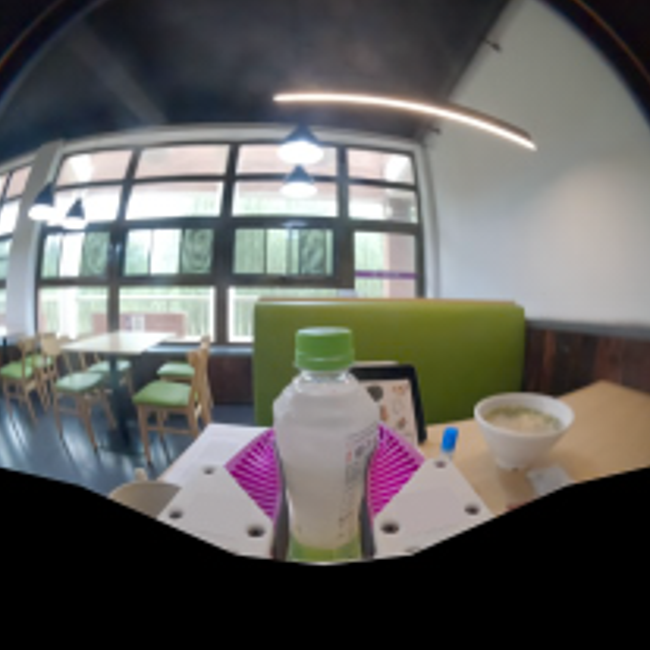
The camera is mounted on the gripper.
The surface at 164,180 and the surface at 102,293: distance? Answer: 1.50 m
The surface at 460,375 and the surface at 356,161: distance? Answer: 2.86 m
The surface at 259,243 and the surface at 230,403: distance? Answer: 1.70 m
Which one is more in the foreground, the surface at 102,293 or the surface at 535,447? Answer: The surface at 535,447
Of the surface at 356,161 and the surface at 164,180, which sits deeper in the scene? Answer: The surface at 356,161
